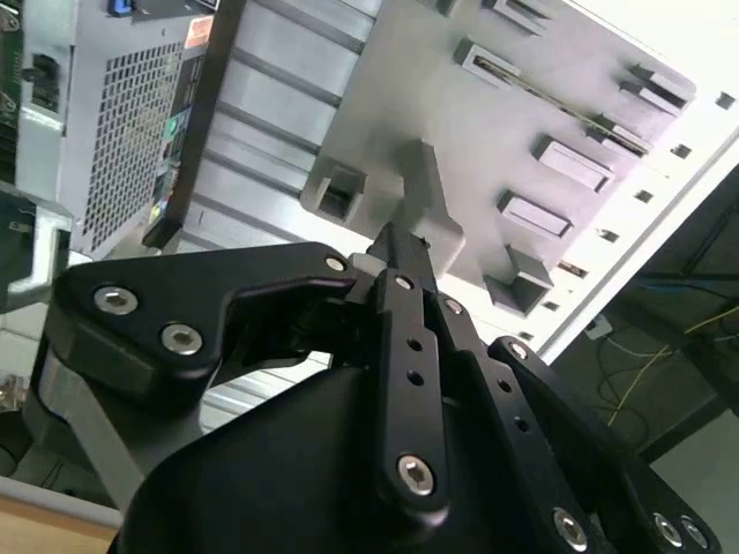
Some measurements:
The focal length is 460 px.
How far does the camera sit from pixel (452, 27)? 0.295 metres
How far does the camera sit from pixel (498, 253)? 0.381 metres
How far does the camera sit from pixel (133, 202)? 0.283 metres
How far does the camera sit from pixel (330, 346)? 0.117 metres
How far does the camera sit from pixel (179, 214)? 0.362 metres
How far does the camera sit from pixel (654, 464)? 1.769 metres
